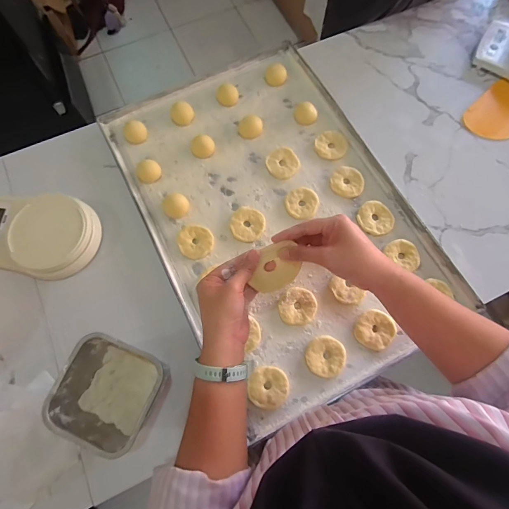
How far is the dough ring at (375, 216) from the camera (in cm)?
53.8
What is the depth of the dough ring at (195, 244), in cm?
52.9
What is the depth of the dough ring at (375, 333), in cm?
48.7
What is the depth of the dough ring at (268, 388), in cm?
45.9
